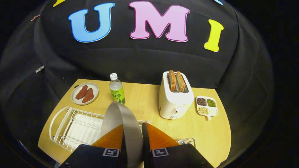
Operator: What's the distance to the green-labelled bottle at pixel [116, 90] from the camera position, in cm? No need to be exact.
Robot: Its depth is about 39 cm.
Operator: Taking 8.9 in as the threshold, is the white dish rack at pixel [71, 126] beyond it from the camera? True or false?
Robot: True.
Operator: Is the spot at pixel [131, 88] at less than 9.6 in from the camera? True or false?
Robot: False.
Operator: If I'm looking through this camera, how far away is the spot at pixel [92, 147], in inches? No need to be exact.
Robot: Maybe 2 in.
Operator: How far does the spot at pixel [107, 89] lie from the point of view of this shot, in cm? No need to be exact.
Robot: The camera is 57 cm from the spot at pixel [107, 89].
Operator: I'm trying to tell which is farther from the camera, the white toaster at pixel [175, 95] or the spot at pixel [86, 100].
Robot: The spot at pixel [86, 100].
